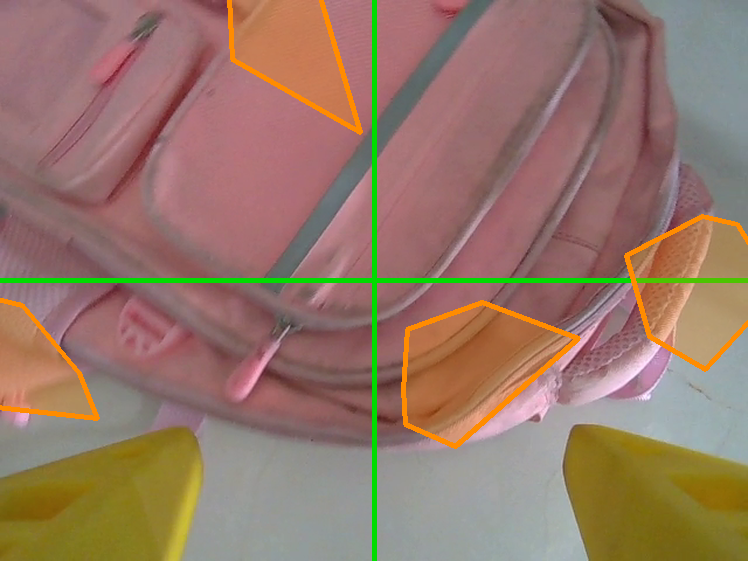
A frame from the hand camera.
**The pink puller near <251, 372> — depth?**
about 0.196 m

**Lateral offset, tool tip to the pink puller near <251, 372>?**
left by 0.055 m

